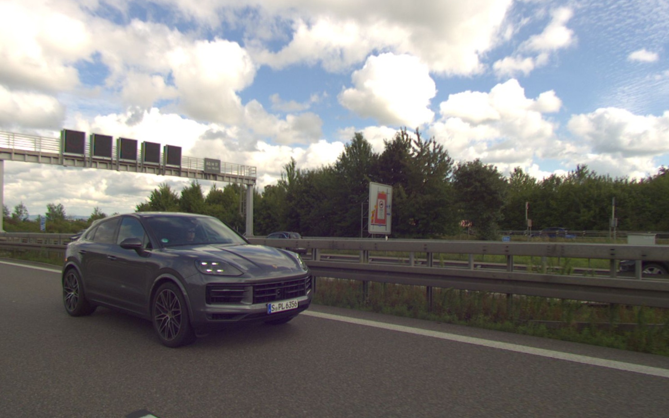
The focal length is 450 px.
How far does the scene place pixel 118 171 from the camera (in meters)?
32.7

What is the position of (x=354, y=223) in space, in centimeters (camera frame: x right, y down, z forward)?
(185, 128, 4055)

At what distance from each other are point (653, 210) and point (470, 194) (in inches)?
1053

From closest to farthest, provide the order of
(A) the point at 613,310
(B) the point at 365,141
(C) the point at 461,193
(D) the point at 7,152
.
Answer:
(A) the point at 613,310 < (D) the point at 7,152 < (C) the point at 461,193 < (B) the point at 365,141

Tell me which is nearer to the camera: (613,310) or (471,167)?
(613,310)

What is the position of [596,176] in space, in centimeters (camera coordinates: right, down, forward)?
(3221, -388, 5686)

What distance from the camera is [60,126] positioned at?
29.3 m

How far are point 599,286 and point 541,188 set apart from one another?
5776cm

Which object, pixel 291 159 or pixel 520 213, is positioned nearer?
pixel 291 159

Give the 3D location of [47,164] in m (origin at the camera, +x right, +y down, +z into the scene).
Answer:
(-19.03, -2.87, 28.92)

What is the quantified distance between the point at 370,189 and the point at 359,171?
10.3 ft

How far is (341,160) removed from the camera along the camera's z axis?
41.9m

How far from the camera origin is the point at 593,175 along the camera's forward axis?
52.3m

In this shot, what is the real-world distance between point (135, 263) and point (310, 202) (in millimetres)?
38785

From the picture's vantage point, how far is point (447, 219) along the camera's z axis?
120 feet

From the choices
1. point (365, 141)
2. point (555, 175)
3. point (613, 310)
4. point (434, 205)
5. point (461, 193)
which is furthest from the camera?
point (555, 175)

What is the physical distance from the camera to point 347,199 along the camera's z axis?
41311 mm

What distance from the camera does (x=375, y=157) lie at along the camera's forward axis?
3872cm

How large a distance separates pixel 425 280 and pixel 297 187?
4056 centimetres

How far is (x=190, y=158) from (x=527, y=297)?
34446 millimetres

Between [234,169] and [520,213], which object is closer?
[234,169]

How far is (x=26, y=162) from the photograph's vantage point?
2794cm

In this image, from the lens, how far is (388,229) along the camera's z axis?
35.2 metres
